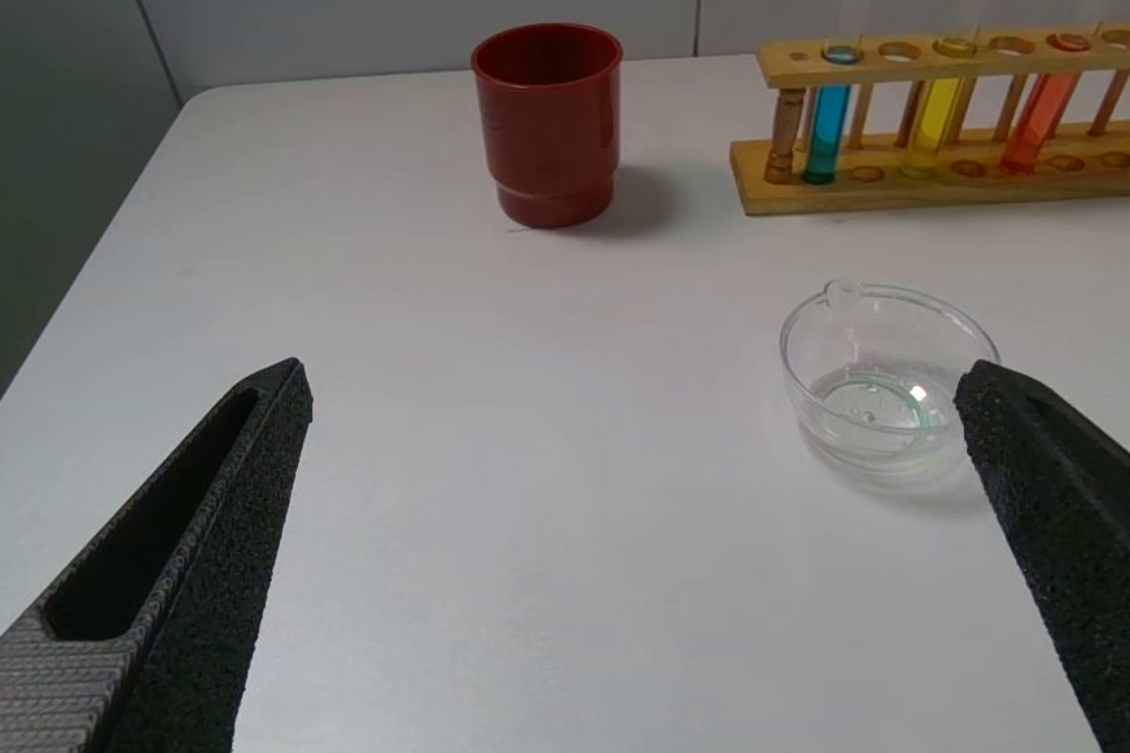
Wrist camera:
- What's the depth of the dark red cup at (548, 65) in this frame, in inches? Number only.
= 19.2
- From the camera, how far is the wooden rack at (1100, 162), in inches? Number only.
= 19.2
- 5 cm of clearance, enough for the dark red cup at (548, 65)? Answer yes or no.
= No
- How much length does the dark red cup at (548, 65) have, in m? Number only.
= 0.115
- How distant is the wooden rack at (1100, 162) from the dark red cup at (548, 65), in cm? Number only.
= 33.0
